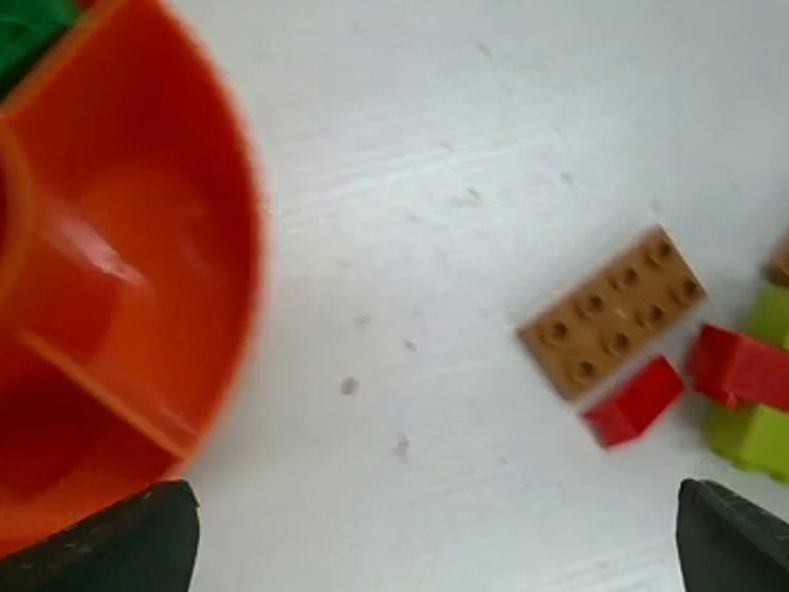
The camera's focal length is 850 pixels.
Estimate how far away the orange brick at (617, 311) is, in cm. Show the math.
Physical size ~ 6.4 cm
Opposite edges: (543, 367), (684, 262)
Size in the image = sqrt((684 - 543)**2 + (367 - 262)**2) = 176 px
Distance = focal length * physical size / size in the image = 850 * 6.4 / 176 = 30.9 cm
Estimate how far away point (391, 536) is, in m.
0.285
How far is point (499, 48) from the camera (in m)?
0.296
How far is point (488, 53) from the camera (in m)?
0.295
